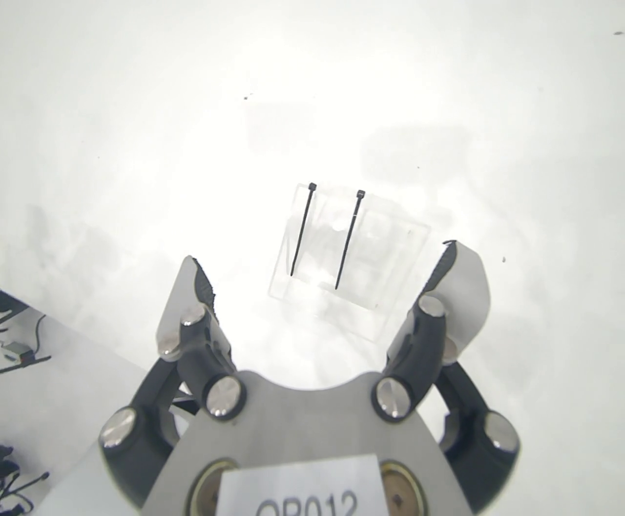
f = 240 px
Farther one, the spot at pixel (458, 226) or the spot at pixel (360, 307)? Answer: the spot at pixel (360, 307)
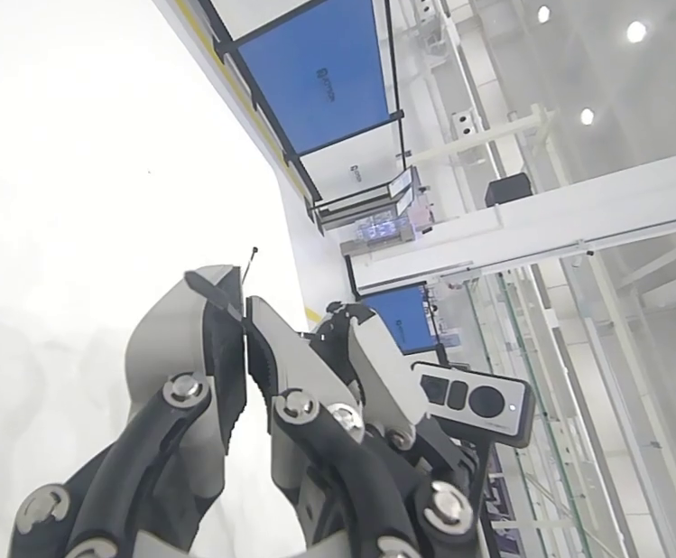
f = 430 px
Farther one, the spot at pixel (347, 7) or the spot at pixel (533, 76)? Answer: the spot at pixel (533, 76)
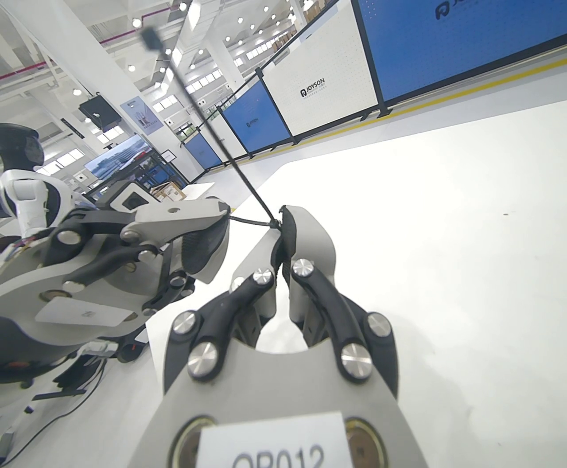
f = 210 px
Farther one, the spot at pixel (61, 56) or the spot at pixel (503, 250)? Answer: the spot at pixel (61, 56)
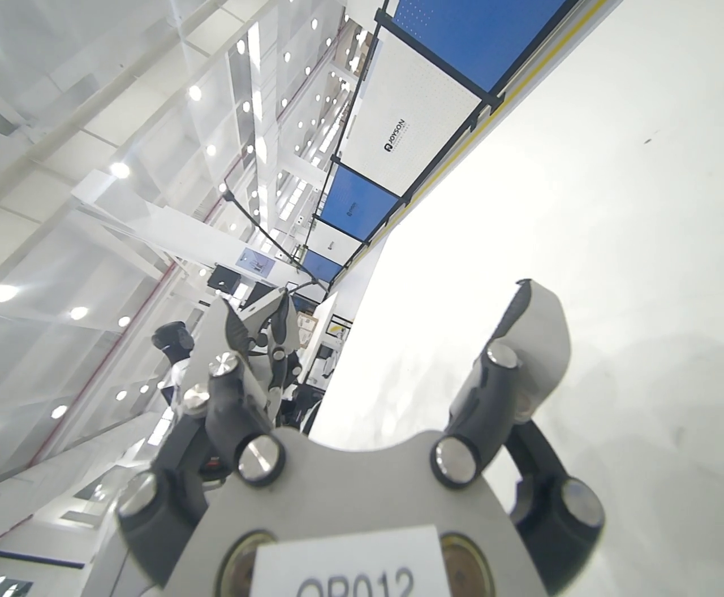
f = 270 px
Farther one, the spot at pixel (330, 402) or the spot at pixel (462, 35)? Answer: the spot at pixel (462, 35)
